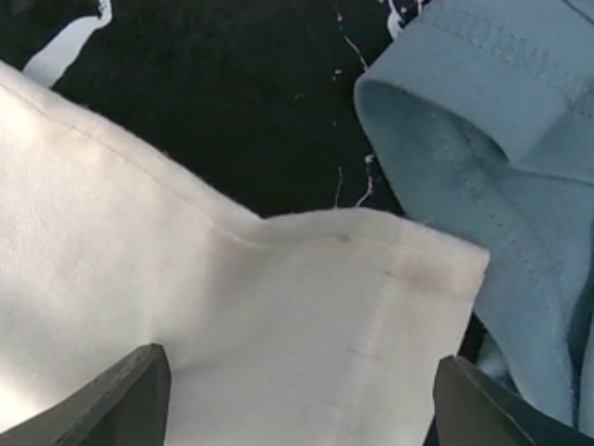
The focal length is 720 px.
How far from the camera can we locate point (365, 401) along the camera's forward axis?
0.16 m

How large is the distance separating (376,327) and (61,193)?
0.236 ft

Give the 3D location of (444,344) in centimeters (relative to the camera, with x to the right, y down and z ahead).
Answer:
(3.4, 2.8, 16.2)

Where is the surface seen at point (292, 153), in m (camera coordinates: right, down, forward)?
(-0.001, -0.015, 0.157)

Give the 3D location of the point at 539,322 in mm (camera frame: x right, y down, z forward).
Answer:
(57, 23, 165)

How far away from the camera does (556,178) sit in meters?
0.17

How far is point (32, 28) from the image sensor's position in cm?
13.6

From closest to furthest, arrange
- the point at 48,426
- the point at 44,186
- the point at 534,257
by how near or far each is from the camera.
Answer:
the point at 48,426, the point at 44,186, the point at 534,257

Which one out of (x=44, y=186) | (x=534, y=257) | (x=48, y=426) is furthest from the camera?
(x=534, y=257)

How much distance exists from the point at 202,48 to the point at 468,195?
67mm

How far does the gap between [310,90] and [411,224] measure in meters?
0.04

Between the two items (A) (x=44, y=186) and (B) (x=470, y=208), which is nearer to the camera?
(A) (x=44, y=186)

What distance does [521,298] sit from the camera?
0.16 m

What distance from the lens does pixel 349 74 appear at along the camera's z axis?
0.16m

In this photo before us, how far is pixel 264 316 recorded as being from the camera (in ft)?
0.50

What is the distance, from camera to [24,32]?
13.5 centimetres

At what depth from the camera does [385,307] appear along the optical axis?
0.520ft

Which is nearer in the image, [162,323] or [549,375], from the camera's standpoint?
[162,323]

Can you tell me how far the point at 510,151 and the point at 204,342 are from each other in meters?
0.08

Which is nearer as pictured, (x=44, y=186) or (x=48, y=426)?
(x=48, y=426)

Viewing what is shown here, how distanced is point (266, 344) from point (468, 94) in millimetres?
67

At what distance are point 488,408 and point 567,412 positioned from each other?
0.08 meters

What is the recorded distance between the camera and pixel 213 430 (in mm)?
155
